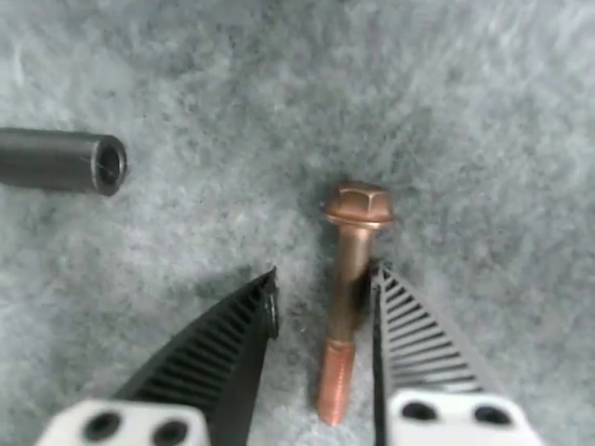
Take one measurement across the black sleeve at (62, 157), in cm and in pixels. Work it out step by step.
Real span: about 1.9 cm
Opposite edges: (59, 191), (65, 132)
Span in the image = sqrt((65 - 59)^2 + (191 - 132)^2) = 59 px
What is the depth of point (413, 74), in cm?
11.3
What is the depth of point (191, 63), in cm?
12.3
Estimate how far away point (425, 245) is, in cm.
12.1
